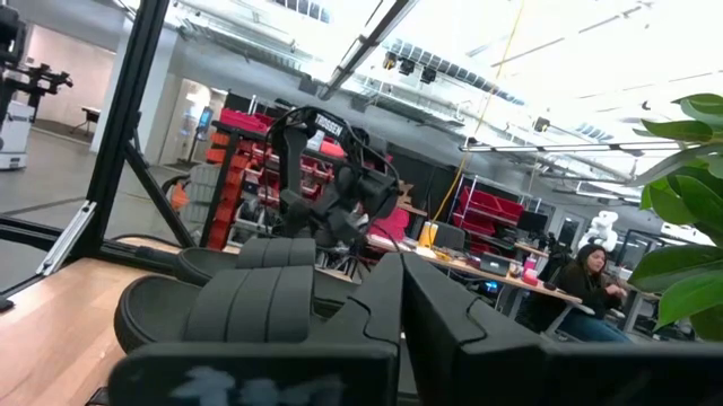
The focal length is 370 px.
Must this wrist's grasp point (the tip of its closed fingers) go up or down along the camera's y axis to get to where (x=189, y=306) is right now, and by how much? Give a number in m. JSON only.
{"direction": "down", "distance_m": 0.055}

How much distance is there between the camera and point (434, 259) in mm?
2377

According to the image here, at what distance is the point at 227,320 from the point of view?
0.224 meters

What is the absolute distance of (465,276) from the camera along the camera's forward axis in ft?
9.922

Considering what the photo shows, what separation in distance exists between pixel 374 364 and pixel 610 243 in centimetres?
383.1

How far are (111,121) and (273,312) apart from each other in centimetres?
60.5

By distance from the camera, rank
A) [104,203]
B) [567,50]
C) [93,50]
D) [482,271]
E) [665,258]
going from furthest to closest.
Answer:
[93,50], [567,50], [482,271], [104,203], [665,258]

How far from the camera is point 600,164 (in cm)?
486.2

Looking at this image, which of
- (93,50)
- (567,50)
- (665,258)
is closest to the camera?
(665,258)

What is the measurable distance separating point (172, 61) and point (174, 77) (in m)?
0.192

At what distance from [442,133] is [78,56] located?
461.0cm

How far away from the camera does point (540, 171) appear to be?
5.204 metres

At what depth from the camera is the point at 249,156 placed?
2.385m

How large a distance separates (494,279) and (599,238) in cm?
144.6

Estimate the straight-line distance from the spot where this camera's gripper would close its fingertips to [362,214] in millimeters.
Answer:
584

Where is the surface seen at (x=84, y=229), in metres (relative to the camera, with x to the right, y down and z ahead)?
(-0.493, 0.044, 0.638)

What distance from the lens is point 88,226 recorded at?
652 mm

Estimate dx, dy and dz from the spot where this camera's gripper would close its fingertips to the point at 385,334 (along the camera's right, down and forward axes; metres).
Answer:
(-0.007, 0.003, -0.050)

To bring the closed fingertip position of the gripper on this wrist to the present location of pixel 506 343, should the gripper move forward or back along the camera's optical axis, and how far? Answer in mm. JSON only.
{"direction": "back", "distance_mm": 54}

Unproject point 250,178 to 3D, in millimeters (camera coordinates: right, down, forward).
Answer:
(-724, -165, 2339)

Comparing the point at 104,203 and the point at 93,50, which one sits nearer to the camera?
the point at 104,203

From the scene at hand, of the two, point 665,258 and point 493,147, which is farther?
point 493,147

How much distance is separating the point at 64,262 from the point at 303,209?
0.416 meters

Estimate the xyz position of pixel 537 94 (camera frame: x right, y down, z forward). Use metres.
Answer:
(2.094, -1.330, 4.368)

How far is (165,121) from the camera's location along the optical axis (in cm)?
458.7

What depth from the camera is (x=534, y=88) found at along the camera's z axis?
4301 millimetres

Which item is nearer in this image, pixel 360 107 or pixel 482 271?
pixel 482 271
